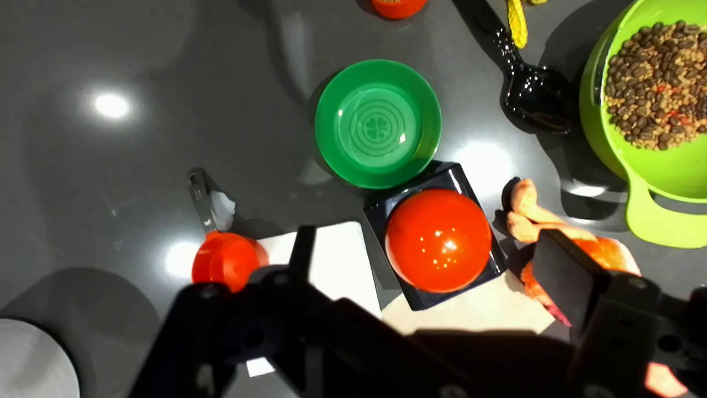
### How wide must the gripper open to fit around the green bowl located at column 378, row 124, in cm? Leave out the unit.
12.1

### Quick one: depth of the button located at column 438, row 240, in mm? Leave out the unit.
326

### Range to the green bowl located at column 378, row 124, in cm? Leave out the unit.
42.3

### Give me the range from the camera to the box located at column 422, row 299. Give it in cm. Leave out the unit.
36.9

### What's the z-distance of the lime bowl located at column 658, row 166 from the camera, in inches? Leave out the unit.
15.8

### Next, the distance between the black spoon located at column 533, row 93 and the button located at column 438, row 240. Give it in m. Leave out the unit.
0.186

